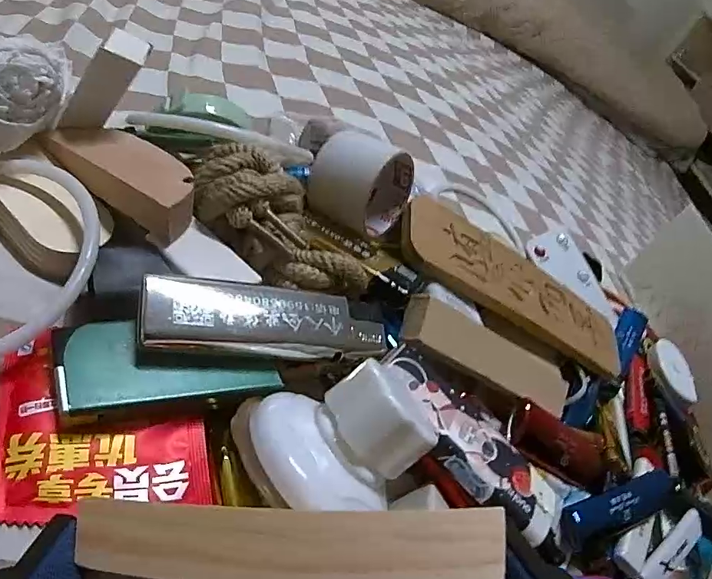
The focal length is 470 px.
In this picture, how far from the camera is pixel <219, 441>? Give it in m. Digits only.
0.126
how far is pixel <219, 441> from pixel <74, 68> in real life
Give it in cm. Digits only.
24.6
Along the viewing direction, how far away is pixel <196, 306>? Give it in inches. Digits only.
4.9
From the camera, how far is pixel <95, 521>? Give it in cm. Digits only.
8.5
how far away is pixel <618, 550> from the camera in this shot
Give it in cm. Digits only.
17.8
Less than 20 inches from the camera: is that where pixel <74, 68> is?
Yes.
